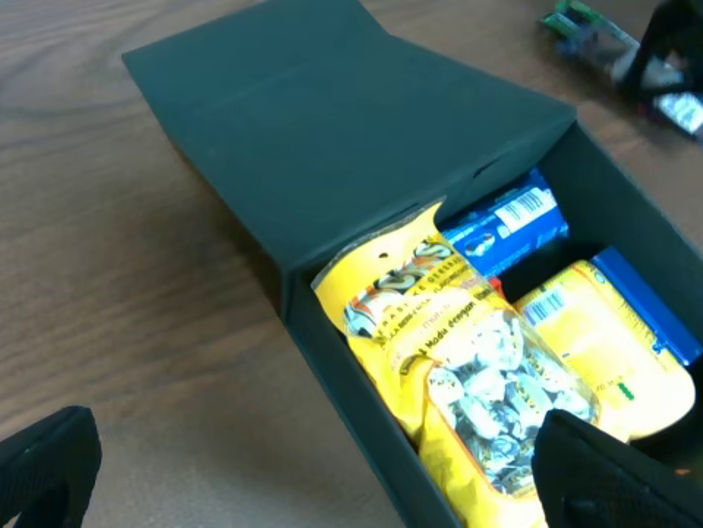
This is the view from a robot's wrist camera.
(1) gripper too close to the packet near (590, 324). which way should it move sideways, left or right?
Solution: left
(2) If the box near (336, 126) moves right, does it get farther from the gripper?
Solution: Yes.
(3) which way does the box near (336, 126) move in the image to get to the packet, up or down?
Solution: down
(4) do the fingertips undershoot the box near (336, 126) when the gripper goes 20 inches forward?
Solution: No.
